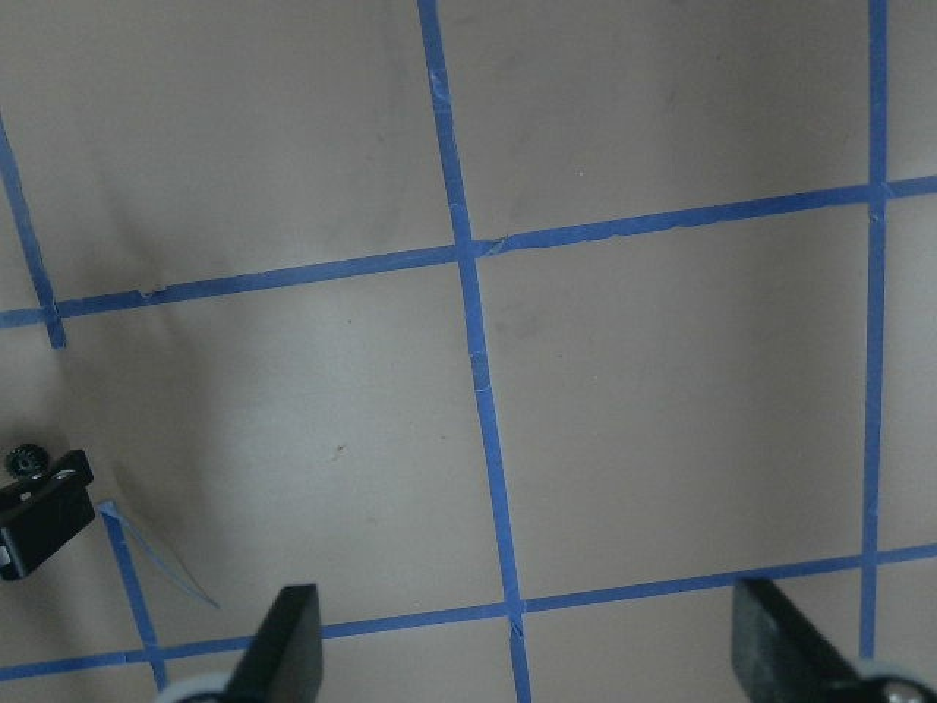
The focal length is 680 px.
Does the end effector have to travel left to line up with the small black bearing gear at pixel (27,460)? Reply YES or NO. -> YES.
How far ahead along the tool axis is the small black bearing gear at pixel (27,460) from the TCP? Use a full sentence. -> The fingertips would draw even with the small black bearing gear at pixel (27,460) after a forward move of 253 mm.
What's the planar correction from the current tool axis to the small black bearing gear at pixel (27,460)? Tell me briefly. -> Go 286 mm to the left and 38 mm down.
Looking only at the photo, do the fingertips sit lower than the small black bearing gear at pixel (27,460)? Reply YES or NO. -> YES.
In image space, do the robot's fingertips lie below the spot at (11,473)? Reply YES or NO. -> YES.
